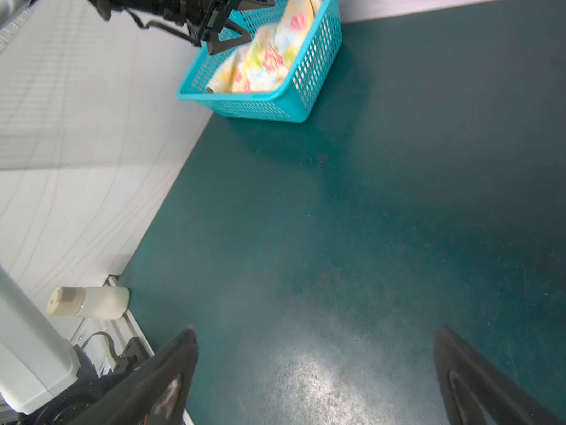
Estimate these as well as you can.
lens-to-surface at x=376, y=55 distance (mm): 414
range to the surface at x=437, y=191 (mm): 278
the surface at x=351, y=391 range from camera (mm): 263
measured depth of the surface at x=526, y=193 (mm): 224
spatial distance the surface at x=376, y=55 to the surface at x=437, y=191 (mm): 283
estimated depth of the surface at x=138, y=131 (mm): 607
